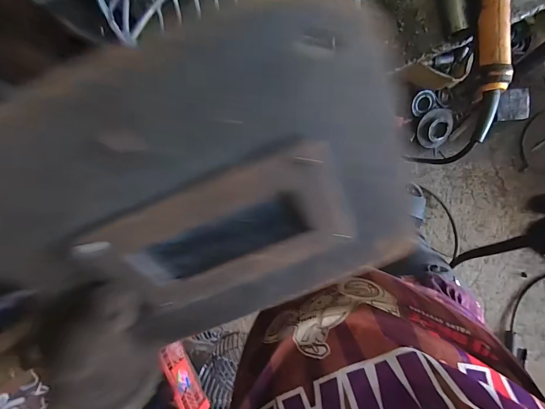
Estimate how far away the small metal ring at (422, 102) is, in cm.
112.7
